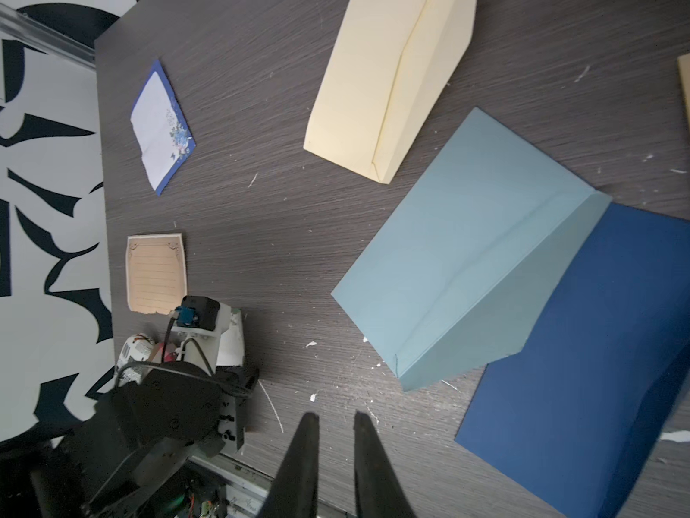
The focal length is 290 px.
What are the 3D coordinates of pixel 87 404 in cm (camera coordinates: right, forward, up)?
(-54.4, 60.0, -28.6)

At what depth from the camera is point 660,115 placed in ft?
0.641

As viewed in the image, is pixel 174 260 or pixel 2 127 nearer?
pixel 174 260

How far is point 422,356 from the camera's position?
0.279 m

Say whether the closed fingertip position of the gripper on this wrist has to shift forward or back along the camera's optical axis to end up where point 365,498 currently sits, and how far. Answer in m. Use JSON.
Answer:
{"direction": "back", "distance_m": 0.033}

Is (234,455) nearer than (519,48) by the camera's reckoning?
No

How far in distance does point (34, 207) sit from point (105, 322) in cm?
24.8

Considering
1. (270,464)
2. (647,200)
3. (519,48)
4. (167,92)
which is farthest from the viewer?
(167,92)

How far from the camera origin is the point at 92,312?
613 millimetres

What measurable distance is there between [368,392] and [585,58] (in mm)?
323

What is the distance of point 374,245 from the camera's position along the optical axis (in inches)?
11.80

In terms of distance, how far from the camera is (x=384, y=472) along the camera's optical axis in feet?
0.220

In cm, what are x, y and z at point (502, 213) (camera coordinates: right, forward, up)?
(13.0, 24.1, 3.5)

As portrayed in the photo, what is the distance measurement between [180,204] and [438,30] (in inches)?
16.47

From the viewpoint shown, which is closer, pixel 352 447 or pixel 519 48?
pixel 519 48

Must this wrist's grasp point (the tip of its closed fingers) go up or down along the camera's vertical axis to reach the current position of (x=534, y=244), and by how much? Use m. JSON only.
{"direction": "up", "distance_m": 0.062}

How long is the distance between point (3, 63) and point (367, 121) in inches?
27.84

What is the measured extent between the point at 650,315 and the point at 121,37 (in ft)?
2.677

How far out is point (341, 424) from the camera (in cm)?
33.0

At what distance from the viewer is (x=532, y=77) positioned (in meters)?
0.230

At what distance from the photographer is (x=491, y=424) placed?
0.251m

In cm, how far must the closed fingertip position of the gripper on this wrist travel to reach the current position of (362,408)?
24.4

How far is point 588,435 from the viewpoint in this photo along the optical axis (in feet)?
0.713

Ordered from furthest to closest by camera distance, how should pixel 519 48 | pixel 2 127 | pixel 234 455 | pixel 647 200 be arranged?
pixel 2 127 > pixel 234 455 > pixel 519 48 > pixel 647 200

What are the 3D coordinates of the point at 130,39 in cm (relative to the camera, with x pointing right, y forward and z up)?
(-38.2, 51.4, 36.5)

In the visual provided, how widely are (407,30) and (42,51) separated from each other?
28.67 inches

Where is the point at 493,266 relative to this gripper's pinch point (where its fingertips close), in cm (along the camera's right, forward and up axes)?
(12.5, 15.0, 4.5)
